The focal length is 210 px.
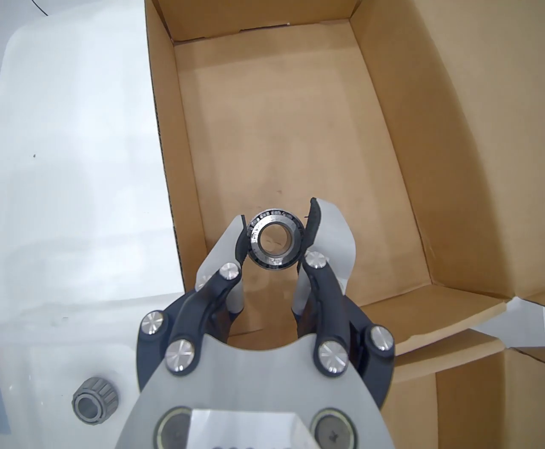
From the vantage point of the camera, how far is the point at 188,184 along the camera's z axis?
6.64 inches

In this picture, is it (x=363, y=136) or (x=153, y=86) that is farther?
(x=363, y=136)

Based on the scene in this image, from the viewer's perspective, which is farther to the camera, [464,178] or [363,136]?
[363,136]

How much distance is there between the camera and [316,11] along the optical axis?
7.62 inches

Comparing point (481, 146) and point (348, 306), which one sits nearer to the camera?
point (348, 306)

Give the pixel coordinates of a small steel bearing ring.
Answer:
(274, 244)

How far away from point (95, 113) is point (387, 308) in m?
0.329

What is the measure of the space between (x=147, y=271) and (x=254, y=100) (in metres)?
0.189

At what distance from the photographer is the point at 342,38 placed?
0.673ft

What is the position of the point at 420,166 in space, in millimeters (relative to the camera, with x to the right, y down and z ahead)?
(133, -42, 168)

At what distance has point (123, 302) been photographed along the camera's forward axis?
0.580 feet

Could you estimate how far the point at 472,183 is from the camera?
133 mm

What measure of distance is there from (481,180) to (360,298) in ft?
0.414

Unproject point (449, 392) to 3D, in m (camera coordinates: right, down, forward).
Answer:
(0.155, 0.148, 0.147)

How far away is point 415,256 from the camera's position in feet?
0.582

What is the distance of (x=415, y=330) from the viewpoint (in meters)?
0.122

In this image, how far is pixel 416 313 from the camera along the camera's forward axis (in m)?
0.140

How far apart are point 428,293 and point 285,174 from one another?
0.526 ft
